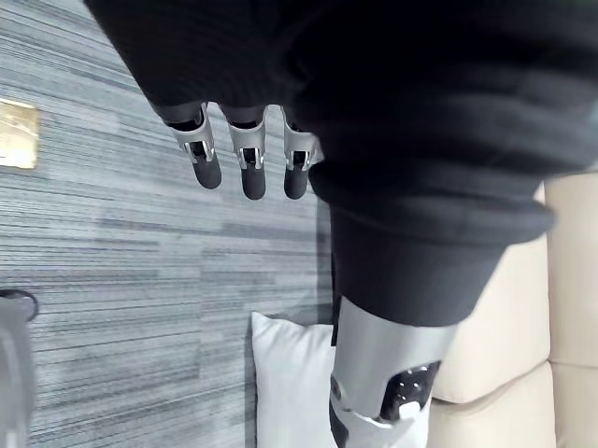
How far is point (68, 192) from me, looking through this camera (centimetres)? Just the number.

49.5

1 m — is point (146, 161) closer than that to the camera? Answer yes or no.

Yes

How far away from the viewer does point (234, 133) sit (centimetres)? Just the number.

14.3

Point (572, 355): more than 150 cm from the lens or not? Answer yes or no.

No

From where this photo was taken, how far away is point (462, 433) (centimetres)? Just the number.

55.4

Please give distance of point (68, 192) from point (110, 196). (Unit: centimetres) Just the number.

6.1

